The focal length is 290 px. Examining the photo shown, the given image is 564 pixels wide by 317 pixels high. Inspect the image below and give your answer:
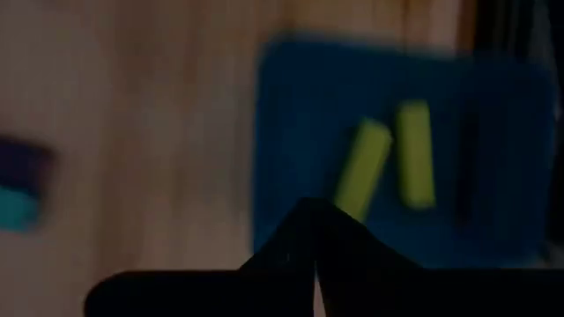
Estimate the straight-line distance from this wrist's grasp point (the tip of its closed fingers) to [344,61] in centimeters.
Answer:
9.8

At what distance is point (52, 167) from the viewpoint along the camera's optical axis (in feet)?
0.593

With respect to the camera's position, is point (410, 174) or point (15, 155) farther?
point (410, 174)

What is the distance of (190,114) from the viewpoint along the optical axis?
0.640ft

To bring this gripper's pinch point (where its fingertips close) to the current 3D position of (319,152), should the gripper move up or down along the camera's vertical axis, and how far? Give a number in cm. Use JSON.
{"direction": "up", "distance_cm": 2.4}

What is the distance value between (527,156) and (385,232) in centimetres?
10.6

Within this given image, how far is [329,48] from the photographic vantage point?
15.2 centimetres

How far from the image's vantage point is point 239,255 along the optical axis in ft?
0.687

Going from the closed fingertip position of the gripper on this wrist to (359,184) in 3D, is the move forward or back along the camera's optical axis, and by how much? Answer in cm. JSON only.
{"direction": "forward", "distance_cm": 9.5}

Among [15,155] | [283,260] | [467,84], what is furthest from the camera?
[467,84]

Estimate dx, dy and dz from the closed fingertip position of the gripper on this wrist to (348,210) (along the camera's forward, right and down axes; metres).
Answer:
(0.095, 0.035, 0.018)

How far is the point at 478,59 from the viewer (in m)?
0.163

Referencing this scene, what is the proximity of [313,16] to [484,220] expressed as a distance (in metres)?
0.195

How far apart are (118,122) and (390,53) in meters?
0.173

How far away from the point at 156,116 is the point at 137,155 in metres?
0.029

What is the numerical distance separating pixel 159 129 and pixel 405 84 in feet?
0.561

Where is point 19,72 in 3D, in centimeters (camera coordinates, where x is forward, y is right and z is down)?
(17.4, -16.2, -5.3)

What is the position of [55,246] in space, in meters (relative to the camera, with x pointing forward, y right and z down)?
(0.185, -0.149, 0.057)

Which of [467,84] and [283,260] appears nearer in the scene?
[283,260]

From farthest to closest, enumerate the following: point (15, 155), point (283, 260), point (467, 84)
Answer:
point (467, 84) → point (15, 155) → point (283, 260)

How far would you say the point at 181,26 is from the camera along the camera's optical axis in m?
0.190

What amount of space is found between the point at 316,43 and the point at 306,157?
87mm

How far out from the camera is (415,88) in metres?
0.202

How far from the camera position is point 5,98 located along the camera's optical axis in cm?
17.3

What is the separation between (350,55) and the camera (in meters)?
0.158

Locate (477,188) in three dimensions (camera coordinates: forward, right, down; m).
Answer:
(0.220, 0.150, 0.022)

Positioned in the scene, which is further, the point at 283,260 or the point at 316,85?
the point at 316,85
